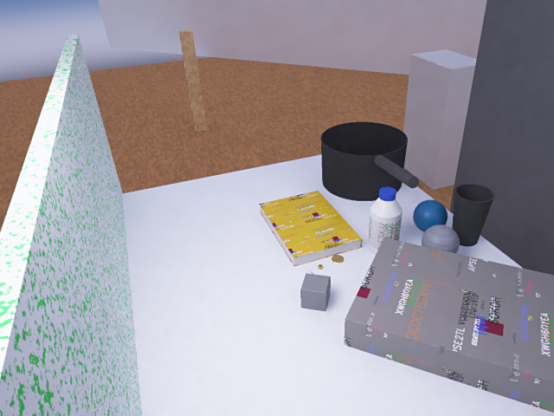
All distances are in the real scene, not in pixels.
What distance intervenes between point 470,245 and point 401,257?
0.636 feet

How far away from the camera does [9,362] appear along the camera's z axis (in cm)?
20.9

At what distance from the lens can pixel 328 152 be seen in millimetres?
985

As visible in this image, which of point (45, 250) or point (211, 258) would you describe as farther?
point (211, 258)

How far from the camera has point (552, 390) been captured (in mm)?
522

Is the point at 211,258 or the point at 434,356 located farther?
the point at 211,258

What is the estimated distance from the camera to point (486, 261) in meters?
0.708

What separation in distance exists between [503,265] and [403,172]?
0.774 ft

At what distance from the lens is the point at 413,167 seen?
2.327m

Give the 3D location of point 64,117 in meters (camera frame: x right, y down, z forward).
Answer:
(-0.241, -0.103, 0.514)

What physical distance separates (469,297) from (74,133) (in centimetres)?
58.8

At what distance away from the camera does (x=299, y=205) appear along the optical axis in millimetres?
956

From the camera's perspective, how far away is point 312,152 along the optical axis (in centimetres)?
266.6

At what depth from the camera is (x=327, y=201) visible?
96.4 cm

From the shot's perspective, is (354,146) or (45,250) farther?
(354,146)

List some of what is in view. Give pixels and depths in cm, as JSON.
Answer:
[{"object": "book", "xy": [309, 228], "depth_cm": 88.1}, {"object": "block", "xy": [315, 292], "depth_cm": 69.5}, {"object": "bottle", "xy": [384, 219], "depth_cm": 78.0}, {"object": "ball", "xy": [441, 238], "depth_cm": 76.3}]

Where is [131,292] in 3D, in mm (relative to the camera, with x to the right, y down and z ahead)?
(-254, 147, 783)

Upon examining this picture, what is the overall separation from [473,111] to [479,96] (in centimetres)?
5.3
